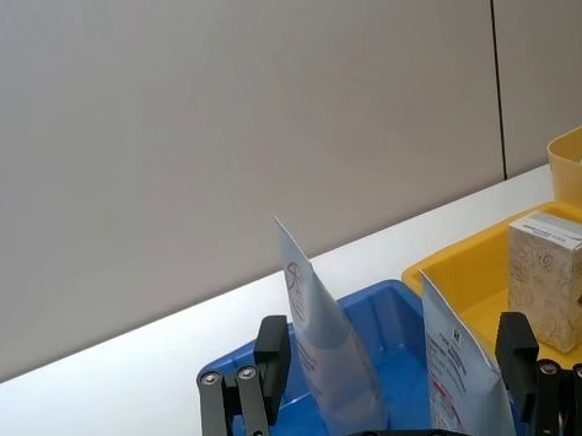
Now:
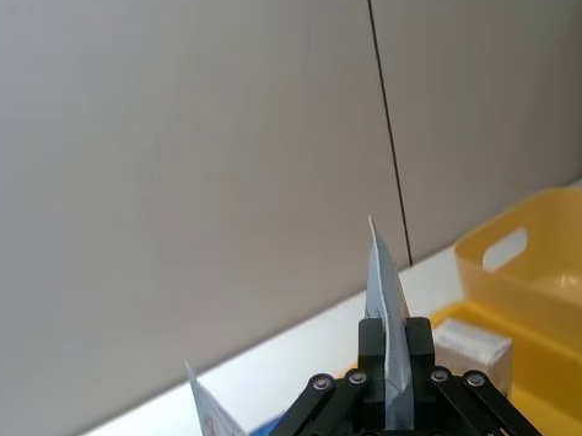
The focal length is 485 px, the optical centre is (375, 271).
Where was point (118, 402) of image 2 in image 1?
[219, 284]
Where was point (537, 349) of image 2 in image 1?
out of view
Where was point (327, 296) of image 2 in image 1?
[415, 205]
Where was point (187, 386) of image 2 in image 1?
[277, 271]
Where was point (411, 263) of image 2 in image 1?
[506, 177]
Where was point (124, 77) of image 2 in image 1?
out of view
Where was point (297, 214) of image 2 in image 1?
[390, 116]
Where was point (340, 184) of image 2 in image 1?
[435, 88]
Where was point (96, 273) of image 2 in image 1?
[202, 158]
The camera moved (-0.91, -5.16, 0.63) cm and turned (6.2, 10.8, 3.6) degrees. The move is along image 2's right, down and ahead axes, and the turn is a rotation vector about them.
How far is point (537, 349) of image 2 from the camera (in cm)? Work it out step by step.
Match in image 1: out of view, so can't triangulate
Estimated depth ≈ 41.3 cm
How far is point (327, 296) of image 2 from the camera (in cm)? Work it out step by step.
Match in image 1: (415, 205)
Lens distortion: small
Corrected for the turn = (415, 205) rotated by (-6.2, -10.8, -3.6) degrees = (321, 258)
Shift in y = 258 - 296 = -38 px
Pixels from centre = 258 - 271 = -13 px
Depth = (focal length * move down - pixels from centre * move ahead) / shift = (485 * (-5.16) - (-13) * 0.63) / (-38) = (-2502.6 - (-8.19)) / (-38) = -2494.41 / (-38) = 65.6 cm
